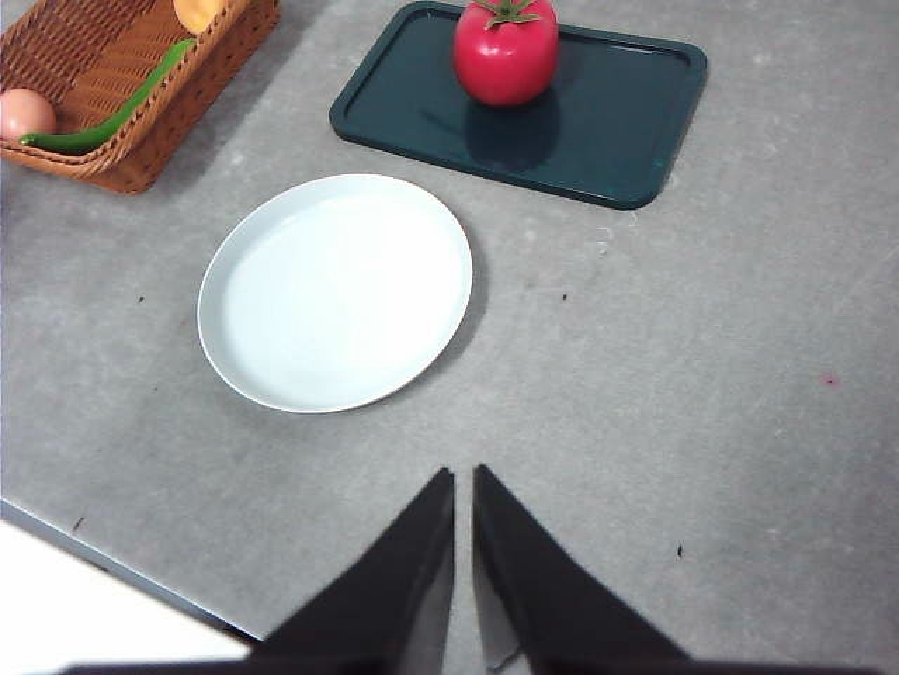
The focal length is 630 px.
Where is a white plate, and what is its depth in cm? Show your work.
Pixel: (335, 291)
Opposite edges: (209, 356), (461, 230)
Apparent size = √((461 − 209)² + (356 − 230)²) = 282 px
True size ≈ 18.5 cm
Distance from the camera = focal length × true size / apparent size = 630 × 18.5 / 282 = 41.3 cm
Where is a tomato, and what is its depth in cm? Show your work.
Pixel: (507, 38)
Opposite edges: (453, 52), (556, 52)
Apparent size = 556 − 453 = 103 px
True size ≈ 7.4 cm
Distance from the camera = focal length × true size / apparent size = 630 × 7.4 / 103 = 45.3 cm
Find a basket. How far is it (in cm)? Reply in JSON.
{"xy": [82, 52], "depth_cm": 58.3}
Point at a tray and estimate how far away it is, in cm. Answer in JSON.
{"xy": [604, 132], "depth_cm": 46.5}
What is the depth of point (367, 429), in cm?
38.7
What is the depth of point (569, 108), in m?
0.482
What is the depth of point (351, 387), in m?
0.396
